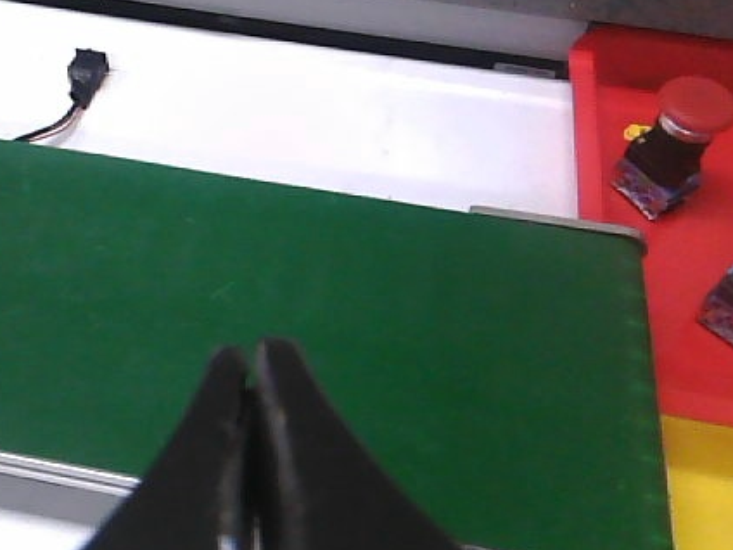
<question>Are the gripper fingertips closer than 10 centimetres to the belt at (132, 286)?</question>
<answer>no</answer>
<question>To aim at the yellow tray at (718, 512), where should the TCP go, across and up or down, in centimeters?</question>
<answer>right 20.3 and down 19.8</answer>
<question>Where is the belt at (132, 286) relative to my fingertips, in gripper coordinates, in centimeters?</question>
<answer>left 5.4, down 10.2 and forward 23.0</answer>
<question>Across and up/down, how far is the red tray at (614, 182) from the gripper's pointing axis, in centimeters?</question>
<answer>right 20.4 and down 10.1</answer>
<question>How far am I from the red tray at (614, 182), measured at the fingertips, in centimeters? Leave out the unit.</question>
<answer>42.4</answer>
